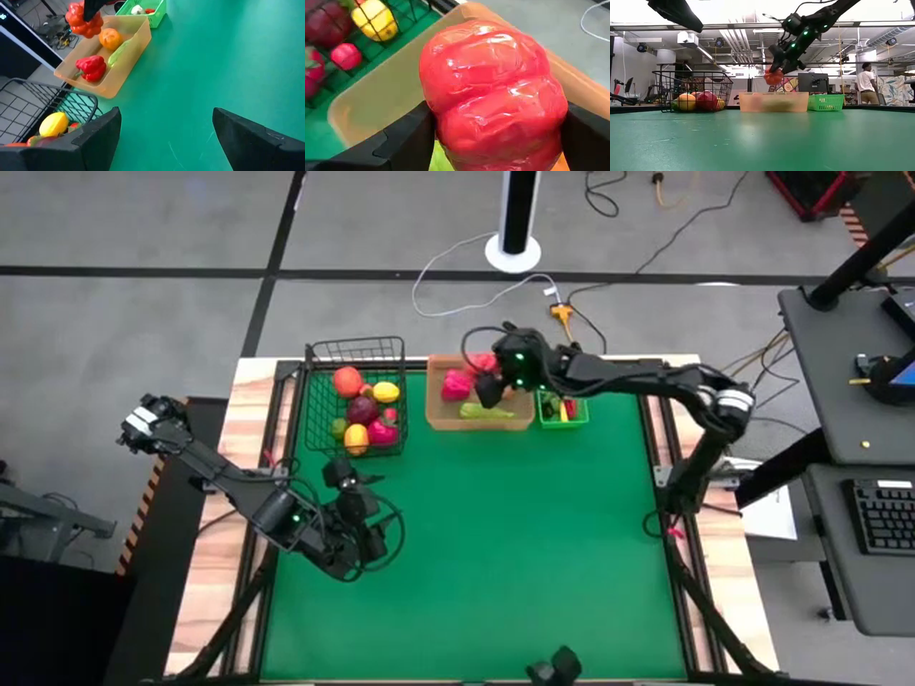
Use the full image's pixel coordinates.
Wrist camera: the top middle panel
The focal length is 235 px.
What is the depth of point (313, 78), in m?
0.266
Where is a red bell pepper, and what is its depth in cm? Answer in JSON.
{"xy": [491, 110], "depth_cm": 8.2}
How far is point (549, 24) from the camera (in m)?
1.391
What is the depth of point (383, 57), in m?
0.318
